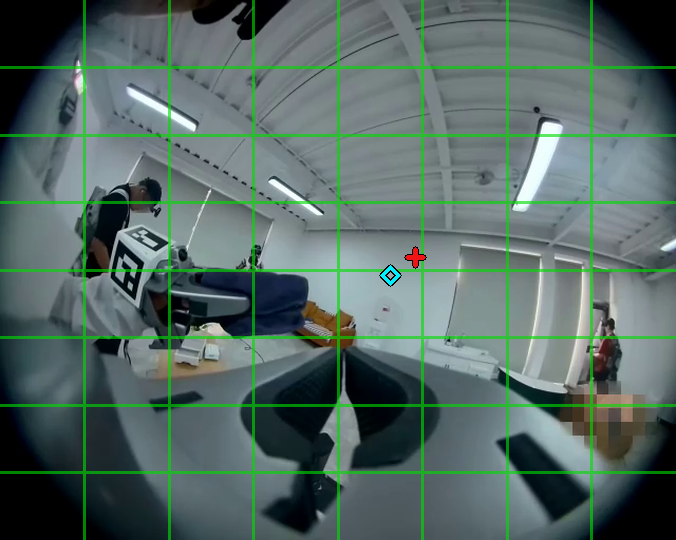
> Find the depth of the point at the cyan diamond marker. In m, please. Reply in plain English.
3.03m, roughly.
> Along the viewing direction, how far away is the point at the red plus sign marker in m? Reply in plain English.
The point at the red plus sign marker sits about 2.85m away.
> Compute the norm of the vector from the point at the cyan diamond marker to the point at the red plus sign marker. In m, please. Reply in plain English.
0.59m or so.
